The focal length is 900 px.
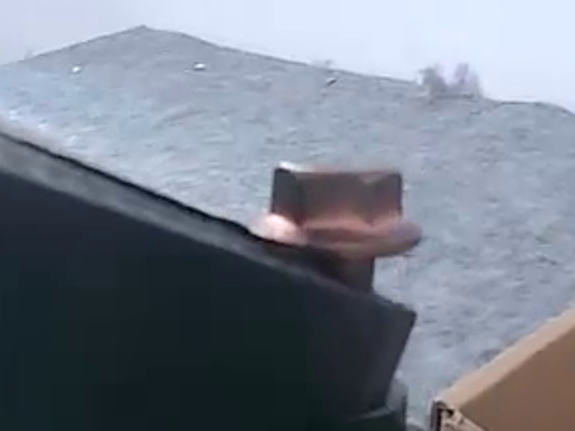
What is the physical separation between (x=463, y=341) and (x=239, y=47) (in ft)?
1.260

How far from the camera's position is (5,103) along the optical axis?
541 mm

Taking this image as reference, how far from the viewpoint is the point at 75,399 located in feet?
0.258

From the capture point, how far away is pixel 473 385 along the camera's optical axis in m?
0.187

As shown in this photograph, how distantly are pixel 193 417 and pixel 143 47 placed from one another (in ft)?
1.856

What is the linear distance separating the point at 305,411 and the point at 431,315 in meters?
0.198

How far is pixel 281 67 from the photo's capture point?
1.866 feet

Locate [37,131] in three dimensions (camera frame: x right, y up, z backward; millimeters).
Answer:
(-129, 43, -493)

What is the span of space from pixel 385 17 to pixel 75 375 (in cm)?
47.0

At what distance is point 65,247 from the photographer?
7.5 centimetres

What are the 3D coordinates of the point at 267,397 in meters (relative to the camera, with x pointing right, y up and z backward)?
(-0.002, -0.020, -0.098)

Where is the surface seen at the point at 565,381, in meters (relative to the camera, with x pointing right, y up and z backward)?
(0.067, -0.040, -0.211)

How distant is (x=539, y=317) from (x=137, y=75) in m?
0.357

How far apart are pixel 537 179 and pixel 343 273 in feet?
0.979

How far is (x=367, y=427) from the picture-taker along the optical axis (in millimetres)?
109

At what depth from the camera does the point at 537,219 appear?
0.351 m

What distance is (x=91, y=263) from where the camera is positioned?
77 millimetres

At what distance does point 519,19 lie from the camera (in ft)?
1.517
